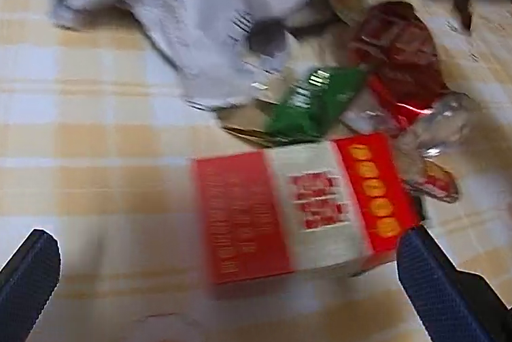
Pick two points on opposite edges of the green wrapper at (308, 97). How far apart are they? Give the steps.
Actual size ≈ 2.6 cm
Edge pixels: (292, 85), (337, 119)
Size in the image = √((337 - 292)² + (119 - 85)²) = 56 px
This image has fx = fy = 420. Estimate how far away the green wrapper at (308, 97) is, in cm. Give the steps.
Depth = focal length × actual size / size in the image = 420 × 2.6 / 56 = 19.5 cm
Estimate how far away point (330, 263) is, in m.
0.15
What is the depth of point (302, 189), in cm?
16.6
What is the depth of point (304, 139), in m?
0.18
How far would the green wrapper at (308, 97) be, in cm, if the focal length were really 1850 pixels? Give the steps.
Depth = focal length × actual size / size in the image = 1850 × 2.6 / 56 = 85.9 cm
